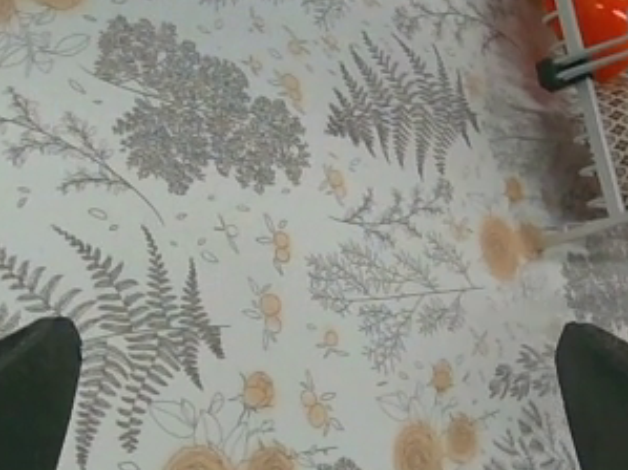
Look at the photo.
distance camera to the point at <524, 248>	23 inches.
more remote of the point at <456, 34> and the point at <190, 181>	The point at <456, 34>.
depth to the point at <431, 15>	23 inches.
camera proximity the point at <503, 110> vs the point at <192, 368>	The point at <192, 368>.
Euclidean distance the point at <503, 110> to the point at <192, 368>	14 inches.
